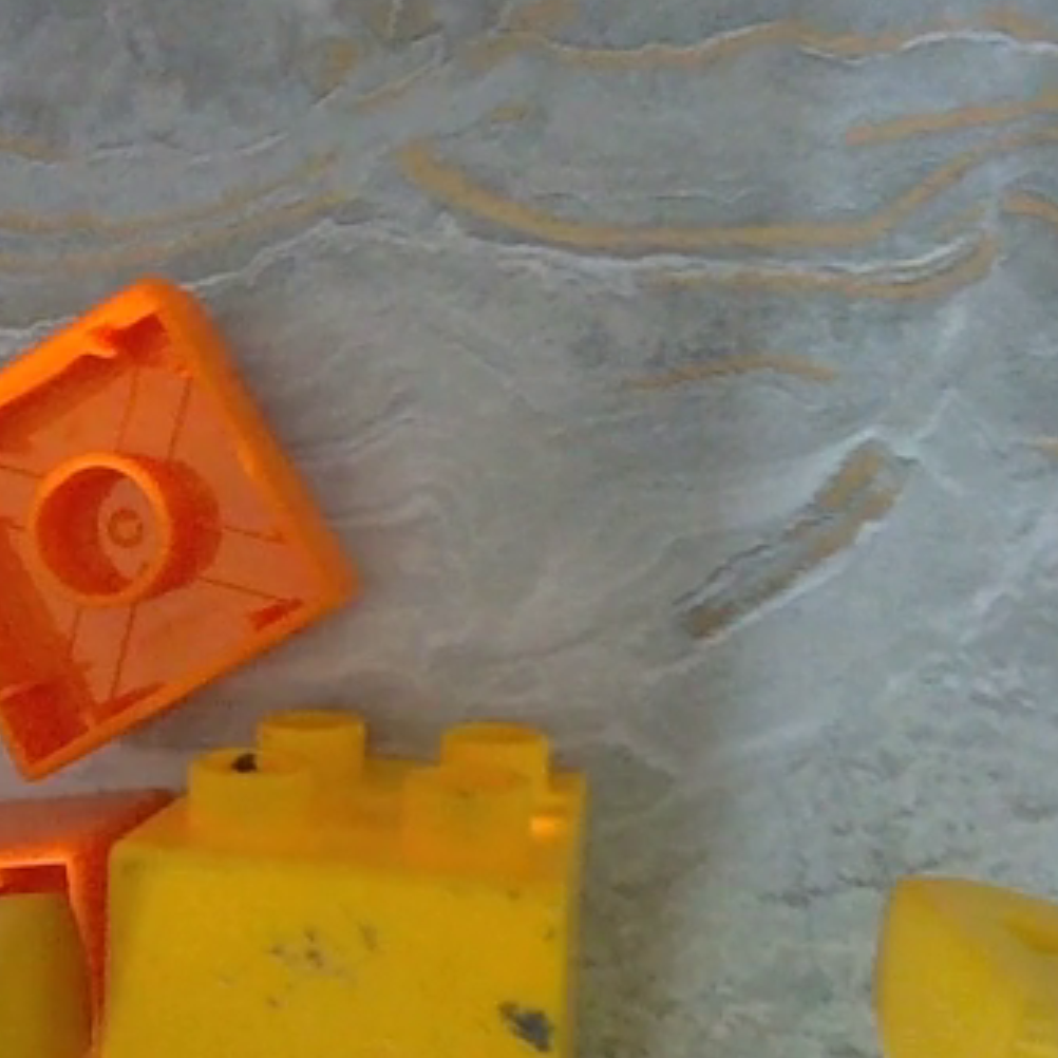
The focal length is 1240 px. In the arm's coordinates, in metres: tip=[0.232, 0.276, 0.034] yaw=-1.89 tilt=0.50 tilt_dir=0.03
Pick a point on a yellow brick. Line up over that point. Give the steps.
Yellow brick: at (343, 993)
Spot straight below the gripper: (483, 951)
Gap right in the picture ~ -0.008 m
Gap up in the picture ~ 0.001 m
Picture right, in the arm's axes = (cos(yaw), sin(yaw)) = (cos(-1.89), sin(-1.89)) = (-0.314, -0.949)
Picture up, in the arm's axes = (-sin(yaw), cos(yaw)) = (0.949, -0.314)
Move = gap right * picture right + gap up * picture up = -0.008 * (-0.314, -0.949) + 0.001 * (0.949, -0.314) = (0.003, 0.007) m
New position = tip + move = (0.232, 0.276) + (0.003, 0.007) = (0.235, 0.283) m
Distance to move = sqrt(0.003**2 + 0.007**2) = 0.008 m
Lined up before moving (within 0.02 m)? 0.008 < 0.02, so yes
